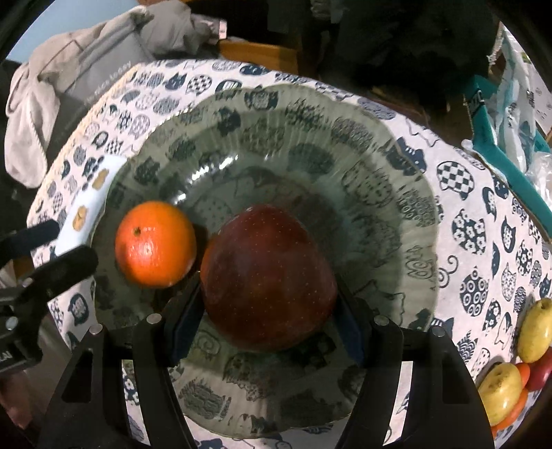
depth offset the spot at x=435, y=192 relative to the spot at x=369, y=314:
2 inches
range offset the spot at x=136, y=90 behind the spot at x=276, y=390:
5 inches
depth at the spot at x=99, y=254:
6 inches
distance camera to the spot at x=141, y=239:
5 inches
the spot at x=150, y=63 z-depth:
11 inches
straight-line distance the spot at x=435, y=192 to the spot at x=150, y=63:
19 inches
